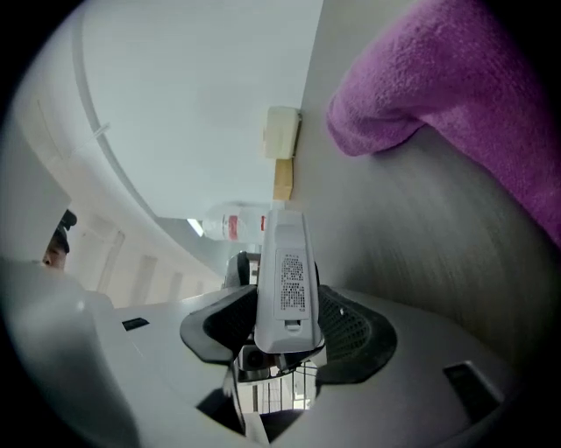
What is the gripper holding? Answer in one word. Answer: Remote
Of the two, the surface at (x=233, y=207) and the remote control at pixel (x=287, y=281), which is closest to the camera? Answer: the remote control at pixel (x=287, y=281)
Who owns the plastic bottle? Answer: I can't tell from the photo who owns the bottle.
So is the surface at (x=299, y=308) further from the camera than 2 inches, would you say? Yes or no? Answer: yes
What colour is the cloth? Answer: The cloth is purple.
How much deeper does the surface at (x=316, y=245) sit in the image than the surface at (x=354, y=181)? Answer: 3.8 inches
